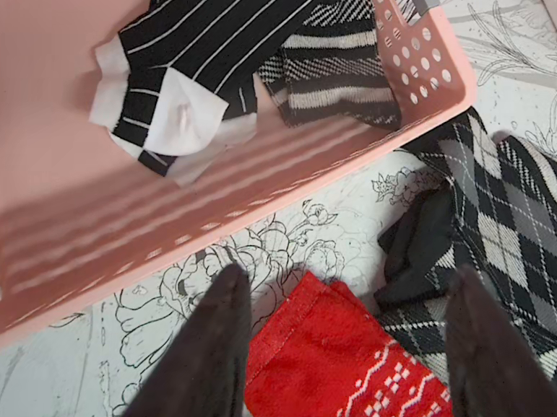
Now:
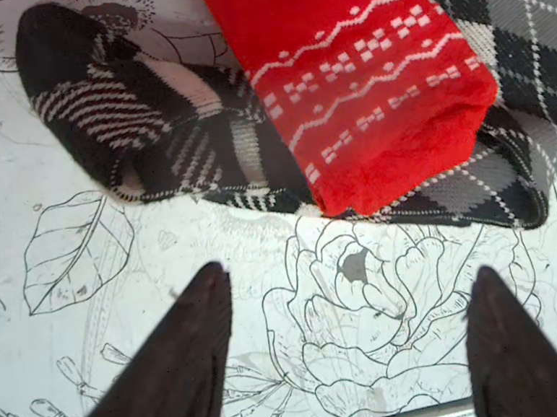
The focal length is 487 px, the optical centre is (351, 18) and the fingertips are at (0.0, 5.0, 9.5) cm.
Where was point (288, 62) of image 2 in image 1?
out of view
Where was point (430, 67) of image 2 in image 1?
[419, 409]
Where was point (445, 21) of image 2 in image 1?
[419, 368]
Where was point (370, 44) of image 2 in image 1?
[375, 406]
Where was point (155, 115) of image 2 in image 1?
out of view
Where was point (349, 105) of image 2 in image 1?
out of view
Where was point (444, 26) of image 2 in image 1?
[420, 372]
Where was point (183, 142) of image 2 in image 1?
out of view
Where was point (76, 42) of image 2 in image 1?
out of view
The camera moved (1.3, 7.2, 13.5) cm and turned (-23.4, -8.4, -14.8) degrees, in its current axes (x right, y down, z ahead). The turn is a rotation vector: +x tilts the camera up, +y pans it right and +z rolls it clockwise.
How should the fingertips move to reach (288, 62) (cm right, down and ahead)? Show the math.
In image 1: out of view, so can't triangulate
Depth ≈ 17.9 cm
Right of the camera = (x − centre x) × depth / focal length = (288 − 351) × 17.9 / 487 = -2.3 cm
Down from the camera = (y − centre y) × depth / focal length = (62 − 18) × 17.9 / 487 = 1.6 cm
From the fingertips = (right, down, depth) − fingertips = (-2.3, 1.6, 17.9) − (0.0, 5.0, 9.5) = (-2.3, -3.4, 8.4) cm
Between the fingers? no
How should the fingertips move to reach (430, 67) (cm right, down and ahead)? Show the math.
In image 1: (419, 409)
Lens distortion: small, but non-square pixels can throw off triangulation
Depth ≈ 18.8 cm
Right of the camera = (x − centre x) × depth / focal length = (430 − 351) × 18.8 / 487 = 3.0 cm
Down from the camera = (y − centre y) × depth / focal length = (67 − 18) × 18.8 / 487 = 1.9 cm
From the fingertips = (right, down, depth) − fingertips = (3.0, 1.9, 18.8) − (0.0, 5.0, 9.5) = (3.0, -3.1, 9.3) cm
Between the fingers? no
